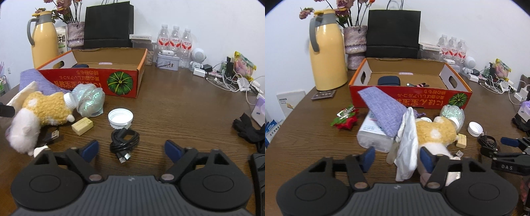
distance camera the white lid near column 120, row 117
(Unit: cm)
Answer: That's 20 cm.
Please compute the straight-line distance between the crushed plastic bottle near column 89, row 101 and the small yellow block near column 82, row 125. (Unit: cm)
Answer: About 4 cm, straight-line.
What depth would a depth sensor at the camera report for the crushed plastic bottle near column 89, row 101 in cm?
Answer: That's 20 cm.
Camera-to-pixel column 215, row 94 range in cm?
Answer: Its depth is about 35 cm.
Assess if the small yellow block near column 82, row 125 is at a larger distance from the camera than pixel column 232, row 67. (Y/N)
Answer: N
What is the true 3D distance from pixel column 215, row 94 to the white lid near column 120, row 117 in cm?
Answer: Looks like 34 cm.
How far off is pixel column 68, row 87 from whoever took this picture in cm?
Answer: About 30 cm.
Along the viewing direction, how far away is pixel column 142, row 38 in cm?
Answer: Pixel column 142, row 38 sits about 46 cm away.
